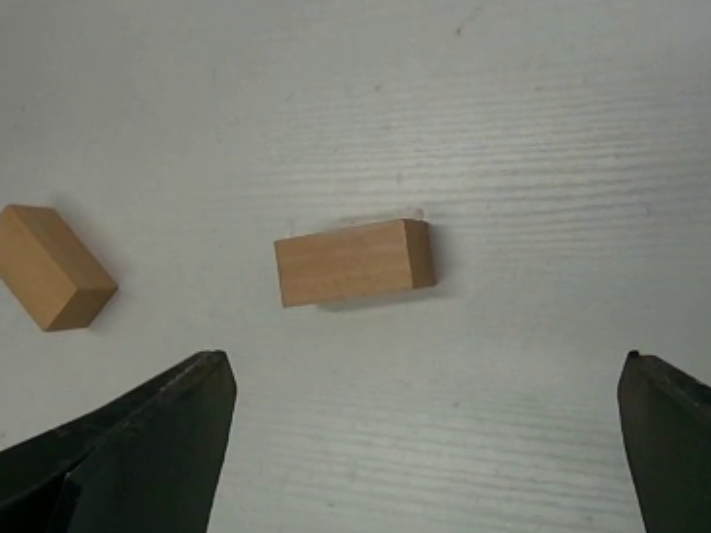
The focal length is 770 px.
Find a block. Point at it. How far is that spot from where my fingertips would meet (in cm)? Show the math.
Where the fingertips would meet: pixel (421, 370), depth ≈ 14.9 cm
Block: pixel (30, 245), depth ≈ 30.6 cm
Forward = object depth - fingertip depth = 30.6 - 14.9 = 15.7 cm
Right of the fingertips ≈ -15.6 cm
Down from the fingertips ≈ -2.8 cm
Total distance = √(forward² + right² + down²) = √(15.7² + (-15.6)² + (-2.8)²) = 22.3 cm
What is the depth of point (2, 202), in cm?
34.1
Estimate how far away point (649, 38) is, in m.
0.26
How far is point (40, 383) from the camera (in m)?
0.33
